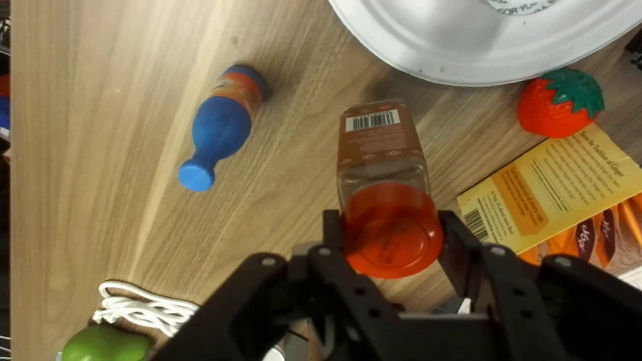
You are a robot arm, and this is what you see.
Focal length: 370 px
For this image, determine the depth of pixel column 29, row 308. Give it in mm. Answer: 488mm
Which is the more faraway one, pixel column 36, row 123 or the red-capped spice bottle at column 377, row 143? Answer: Pixel column 36, row 123
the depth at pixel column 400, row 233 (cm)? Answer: 15.1cm
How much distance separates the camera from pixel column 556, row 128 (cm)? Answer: 23.0cm
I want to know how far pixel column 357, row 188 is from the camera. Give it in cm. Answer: 17.1cm
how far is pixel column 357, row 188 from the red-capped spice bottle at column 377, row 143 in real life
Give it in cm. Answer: 2.8cm
